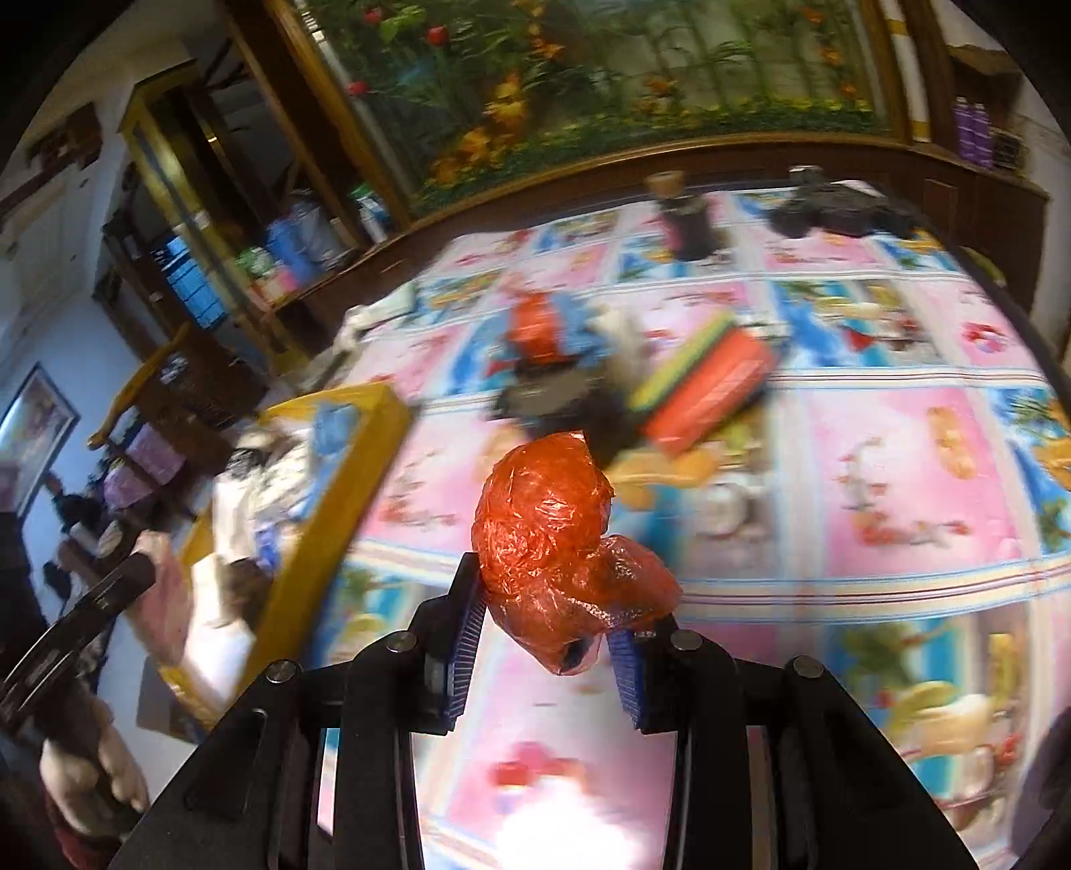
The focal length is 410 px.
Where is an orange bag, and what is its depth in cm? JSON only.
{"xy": [563, 584], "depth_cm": 9.8}
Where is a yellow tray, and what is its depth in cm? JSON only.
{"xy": [299, 587], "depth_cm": 22.9}
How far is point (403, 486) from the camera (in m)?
0.295
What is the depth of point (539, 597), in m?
0.098
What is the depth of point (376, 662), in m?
0.068
